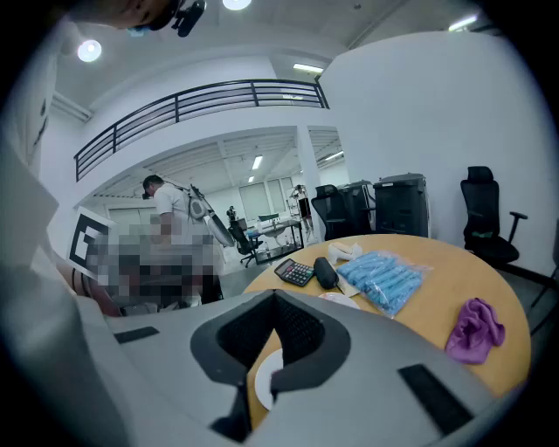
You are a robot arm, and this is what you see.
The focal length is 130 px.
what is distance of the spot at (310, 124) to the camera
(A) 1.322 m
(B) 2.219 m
B
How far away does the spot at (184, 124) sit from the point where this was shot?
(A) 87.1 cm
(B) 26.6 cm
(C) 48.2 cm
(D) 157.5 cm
D
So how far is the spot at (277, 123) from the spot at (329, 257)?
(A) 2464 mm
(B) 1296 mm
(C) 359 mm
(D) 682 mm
A
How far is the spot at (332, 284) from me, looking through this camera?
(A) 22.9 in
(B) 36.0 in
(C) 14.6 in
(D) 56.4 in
C
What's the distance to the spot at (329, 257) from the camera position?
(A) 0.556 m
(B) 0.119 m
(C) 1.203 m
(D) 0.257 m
A
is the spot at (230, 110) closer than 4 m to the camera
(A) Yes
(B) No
A
